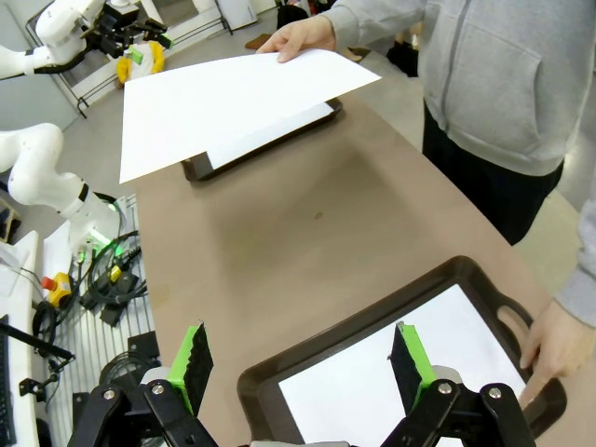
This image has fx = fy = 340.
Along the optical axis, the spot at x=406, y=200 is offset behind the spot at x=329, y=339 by eleven centimetres.
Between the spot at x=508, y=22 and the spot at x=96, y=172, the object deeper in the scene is the spot at x=96, y=172.
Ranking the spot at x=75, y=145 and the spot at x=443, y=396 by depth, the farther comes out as the spot at x=75, y=145.
